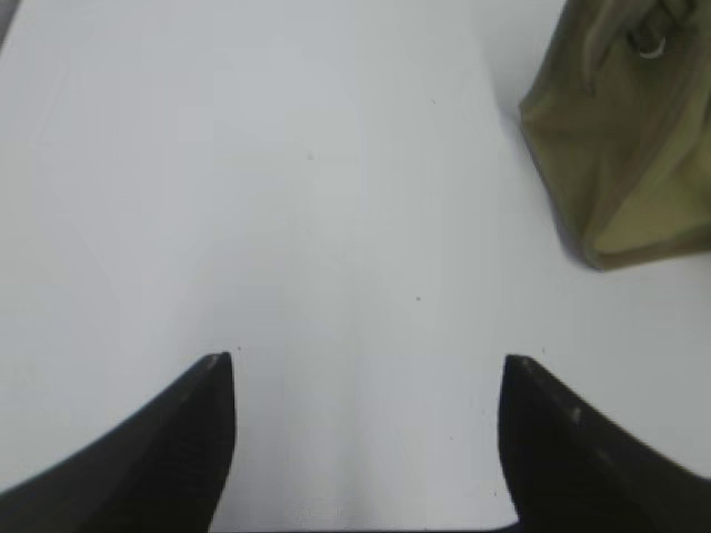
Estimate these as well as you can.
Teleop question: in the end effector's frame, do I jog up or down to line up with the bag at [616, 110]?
up

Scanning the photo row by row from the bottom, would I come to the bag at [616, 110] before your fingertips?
no

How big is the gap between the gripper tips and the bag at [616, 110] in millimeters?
285

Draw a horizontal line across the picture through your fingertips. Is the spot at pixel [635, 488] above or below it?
below

